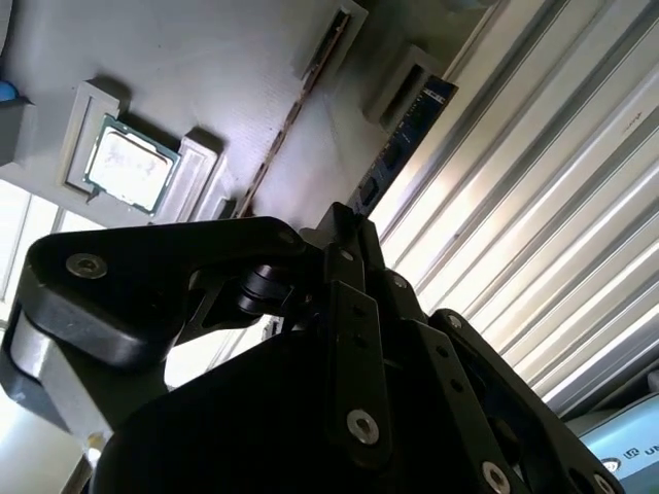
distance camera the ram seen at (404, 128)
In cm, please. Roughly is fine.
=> 15 centimetres
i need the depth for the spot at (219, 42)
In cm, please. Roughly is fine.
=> 18 centimetres
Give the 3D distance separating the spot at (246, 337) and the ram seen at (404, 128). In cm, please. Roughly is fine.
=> 18 centimetres
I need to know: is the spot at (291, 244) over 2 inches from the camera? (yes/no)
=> yes
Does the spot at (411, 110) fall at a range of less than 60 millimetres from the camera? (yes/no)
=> no
